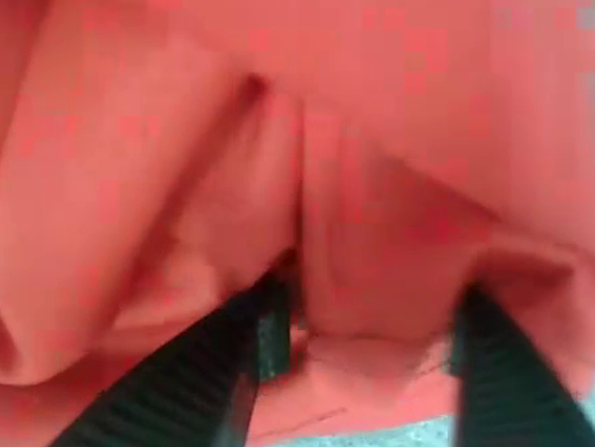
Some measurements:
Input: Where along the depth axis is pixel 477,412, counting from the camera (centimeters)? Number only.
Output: 9.1
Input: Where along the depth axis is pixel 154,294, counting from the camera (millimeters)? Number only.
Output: 128
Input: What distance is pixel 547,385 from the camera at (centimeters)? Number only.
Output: 9.6
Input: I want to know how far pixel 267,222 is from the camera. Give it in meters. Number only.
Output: 0.118
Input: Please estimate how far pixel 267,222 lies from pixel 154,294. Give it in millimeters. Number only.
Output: 30
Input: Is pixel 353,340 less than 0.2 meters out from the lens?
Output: yes
